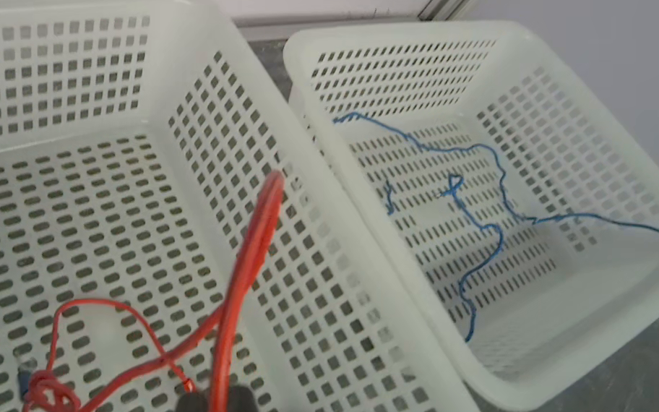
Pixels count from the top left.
**Question:** Need to know how much deeper the surface at (631, 107) is than the surface at (213, 237).
**Answer:** 11 inches

**Question:** What distance is the surface at (78, 411) from the camera at?
**Answer:** 10 inches

**Question:** Based on this photo, what's the distance between the surface at (220, 84) and the surface at (32, 302)?
**Answer:** 7 inches

**Question:** How far off is the surface at (32, 302) from whoever took this picture?
**Answer:** 10 inches

**Question:** Find the distance between the surface at (306, 215) and the camera.
**Answer:** 12 inches

**Question:** Tell me the distance from the camera to the surface at (101, 121).
**Answer:** 13 inches

**Question:** How much distance separates the camera from the surface at (220, 84)?
**Answer:** 13 inches

